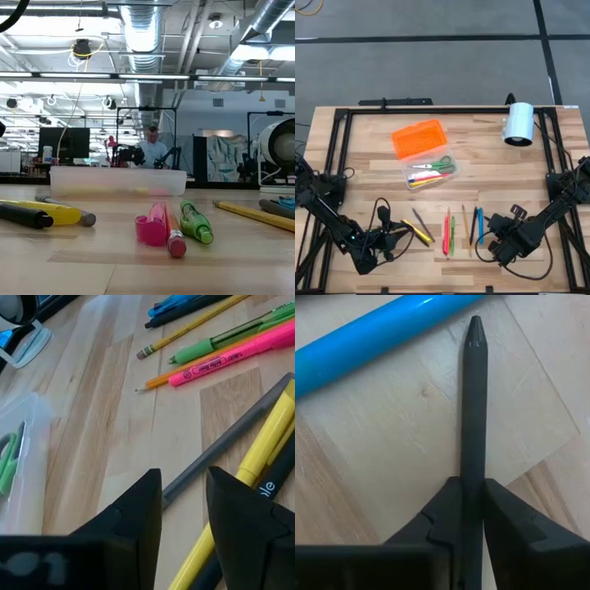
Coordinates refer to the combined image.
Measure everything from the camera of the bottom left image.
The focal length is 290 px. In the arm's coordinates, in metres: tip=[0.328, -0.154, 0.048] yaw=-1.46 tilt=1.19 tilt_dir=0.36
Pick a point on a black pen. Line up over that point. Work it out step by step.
Black pen: pixel (292, 450)
Spot straight below the gripper: (240, 538)
Error right in the image ≈ 0.038 m
Error up in the image ≈ 0.034 m
Image right, in the arm's axes = (cos(yaw), sin(yaw)) = (cos(-1.46), sin(-1.46)) = (0.111, -0.994)
Image up, in the arm's axes = (-sin(yaw), cos(yaw)) = (0.994, 0.111)
Move = error right × image right + error up × image up = 0.038 × (0.111, -0.994) + 0.034 × (0.994, 0.111) = (0.038, -0.034) m
Goal = tip + move = (0.328, -0.154) + (0.038, -0.034) = (0.366, -0.188) m
Distance to move = √(0.038² + (-0.034)²) = 0.051 m
Lined up to begin with (within 0.02 m)? 0.051 ≥ 0.02, so no
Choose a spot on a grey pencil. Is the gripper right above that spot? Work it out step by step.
Grey pencil: pixel (230, 437)
Spot straight below the gripper: (240, 538)
Error right in the image ≈ 0.008 m, ignoring height (the point only appears left of the landing spot because of the viewpoint)
Error up in the image ≈ 0.061 m
Image right, in the arm's axes = (cos(yaw), sin(yaw)) = (cos(-1.46), sin(-1.46)) = (0.111, -0.994)
Image up, in the arm's axes = (-sin(yaw), cos(yaw)) = (0.994, 0.111)
Move = error right × image right + error up × image up = 0.008 × (0.111, -0.994) + 0.061 × (0.994, 0.111) = (0.062, -0.001) m
Goal = tip + move = (0.328, -0.154) + (0.062, -0.001) = (0.390, -0.155) m
Distance to move = √(0.062² + (-0.001)²) = 0.062 m
Lined up (within 0.02 m)? 0.062 ≥ 0.02, so no
